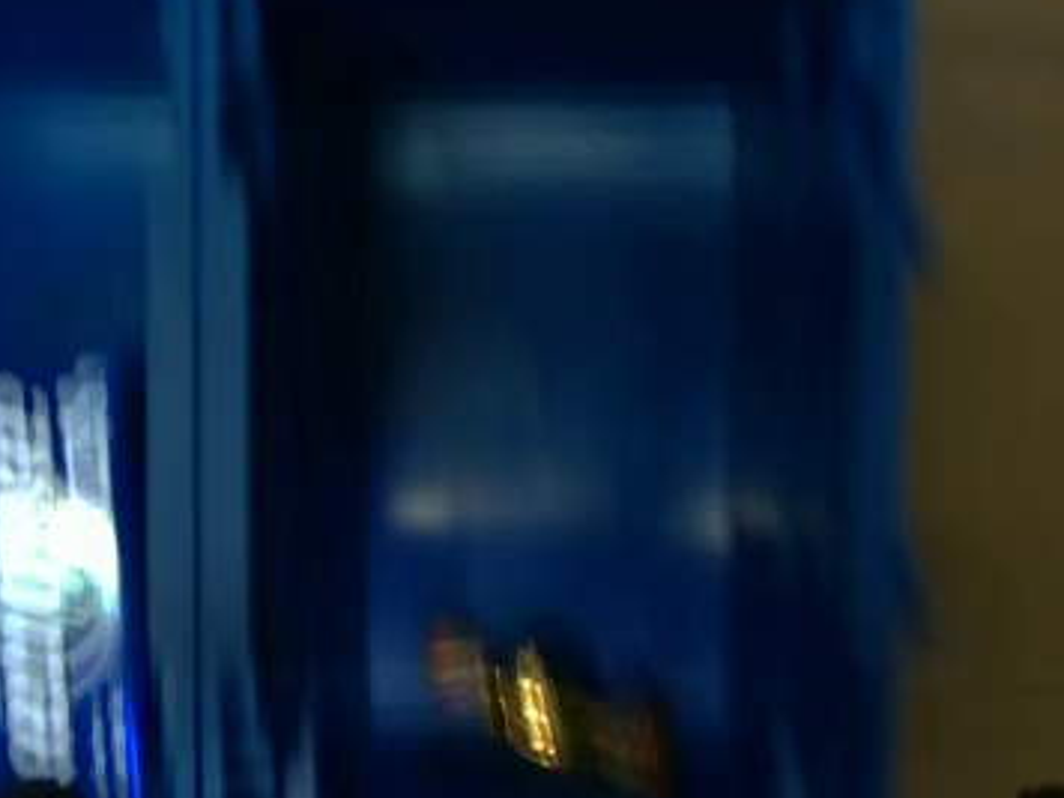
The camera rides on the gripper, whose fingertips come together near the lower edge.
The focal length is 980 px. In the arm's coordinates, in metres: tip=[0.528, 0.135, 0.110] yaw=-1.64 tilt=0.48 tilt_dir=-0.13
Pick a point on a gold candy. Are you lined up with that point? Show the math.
Gold candy: pixel (548, 700)
Spot straight below the gripper: (544, 613)
Error right in the picture ≈ 0.001 m
Error up in the picture ≈ -0.019 m
Picture right, in the arm's axes = (cos(yaw), sin(yaw)) = (cos(-1.64), sin(-1.64)) = (-0.069, -0.998)
Picture up, in the arm's axes = (-sin(yaw), cos(yaw)) = (0.998, -0.069)
Move = error right × picture right + error up × picture up = 0.001 × (-0.069, -0.998) + (-0.019) × (0.998, -0.069) = (-0.019, 0.000) m
New position = tip + move = (0.528, 0.135) + (-0.019, 0.000) = (0.509, 0.135) m
Distance to move = √((-0.019)² + 0.000²) = 0.019 m
Lined up (within 0.02 m)? 0.019 < 0.02, so yes
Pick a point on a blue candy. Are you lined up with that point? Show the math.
Blue candy: pixel (25, 596)
Spot straight below the gripper: (544, 613)
Error right in the picture ≈ -0.090 m
Error up in the picture ≈ 0.008 m
Picture right, in the arm's axes = (cos(yaw), sin(yaw)) = (cos(-1.64), sin(-1.64)) = (-0.069, -0.998)
Picture up, in the arm's axes = (-sin(yaw), cos(yaw)) = (0.998, -0.069)
Move = error right × picture right + error up × picture up = -0.090 × (-0.069, -0.998) + 0.008 × (0.998, -0.069) = (0.014, 0.089) m
New position = tip + move = (0.528, 0.135) + (0.014, 0.089) = (0.542, 0.224) m
Distance to move = √(0.014² + 0.089²) = 0.090 m
Lined up (within 0.02 m)? 0.090 ≥ 0.02, so no
